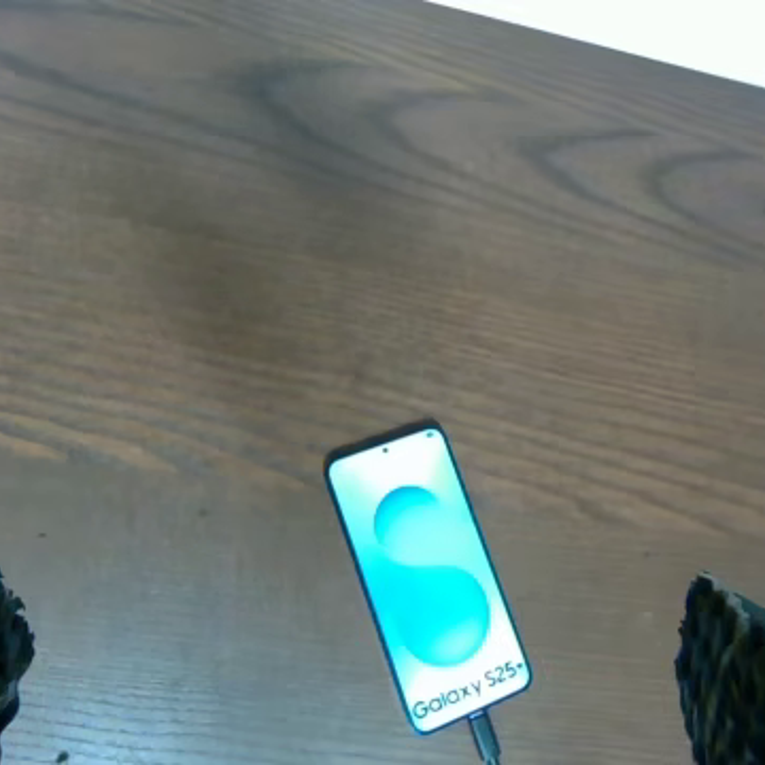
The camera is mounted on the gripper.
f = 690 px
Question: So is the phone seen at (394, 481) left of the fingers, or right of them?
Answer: Right.

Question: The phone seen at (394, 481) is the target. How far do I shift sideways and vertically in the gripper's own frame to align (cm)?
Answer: 2 cm right, 15 cm down.

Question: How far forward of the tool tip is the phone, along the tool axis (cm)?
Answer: Approximately 26 cm.

